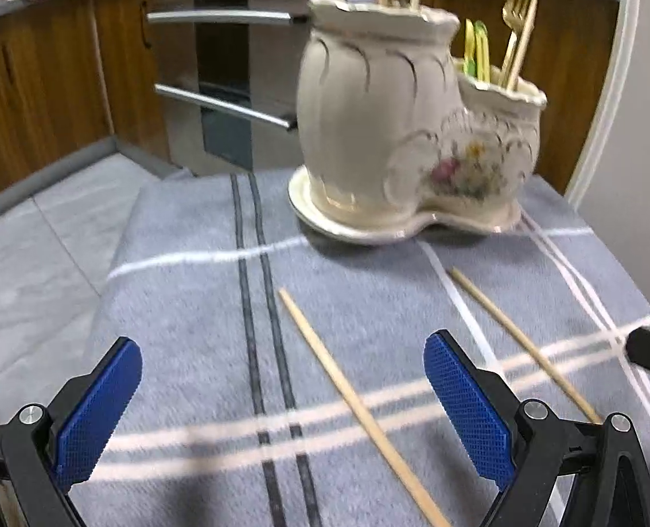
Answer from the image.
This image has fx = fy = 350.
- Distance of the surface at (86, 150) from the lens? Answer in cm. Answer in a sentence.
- Looking through the camera, the surface at (86, 150) is about 116.7 cm away.
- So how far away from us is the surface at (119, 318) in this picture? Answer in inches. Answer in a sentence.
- The z-distance from the camera to the surface at (119, 318) is 6.8 in.
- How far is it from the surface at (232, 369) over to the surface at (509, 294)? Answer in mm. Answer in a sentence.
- The straight-line distance between the surface at (232, 369) and the surface at (509, 294) is 184 mm.
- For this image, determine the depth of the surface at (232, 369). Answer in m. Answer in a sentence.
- Relative to the camera, the surface at (232, 369) sits at a depth of 0.164 m.
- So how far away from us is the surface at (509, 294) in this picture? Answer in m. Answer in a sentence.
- The z-distance from the camera to the surface at (509, 294) is 0.221 m.
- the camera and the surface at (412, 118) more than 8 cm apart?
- yes
